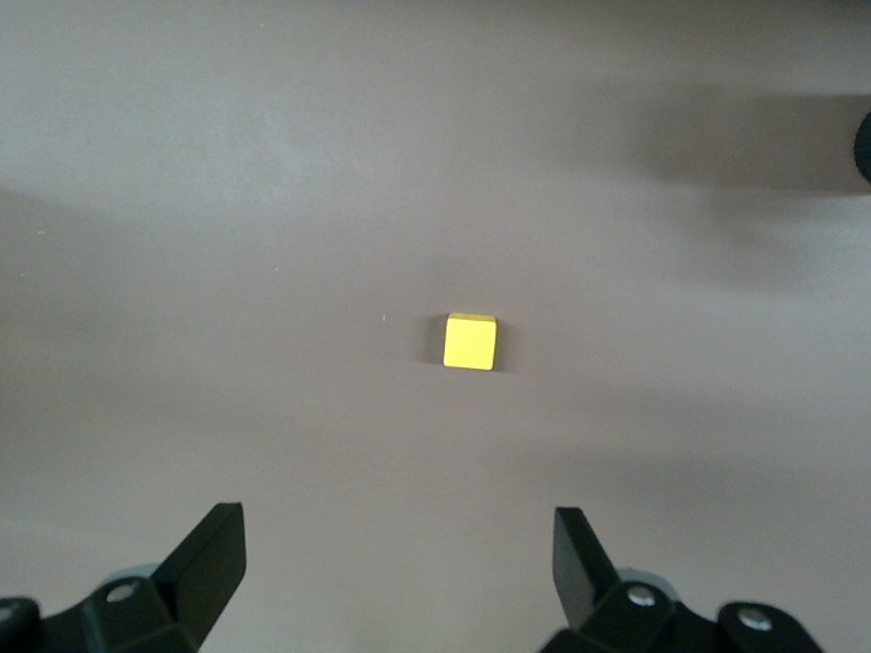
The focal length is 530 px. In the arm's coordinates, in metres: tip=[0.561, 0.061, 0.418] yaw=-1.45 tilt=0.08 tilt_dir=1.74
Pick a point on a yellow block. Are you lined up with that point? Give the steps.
Yellow block: pixel (470, 336)
Going straight down, the gripper lands at: (455, 342)
Gap right in the picture ≈ 0.015 m
Gap up in the picture ≈ 0.006 m
Picture right, in the arm's axes = (cos(yaw), sin(yaw)) = (cos(-1.45), sin(-1.45)) = (0.121, -0.993)
Picture up, in the arm's axes = (-sin(yaw), cos(yaw)) = (0.993, 0.121)
Move = gap right × picture right + gap up × picture up = 0.015 × (0.121, -0.993) + 0.006 × (0.993, 0.121) = (0.008, -0.014) m
New position = tip + move = (0.561, 0.061) + (0.008, -0.014) = (0.569, 0.047) m
Distance to move = √(0.008² + (-0.014)²) = 0.016 m
Lined up (within 0.02 m)? 0.016 < 0.02, so yes
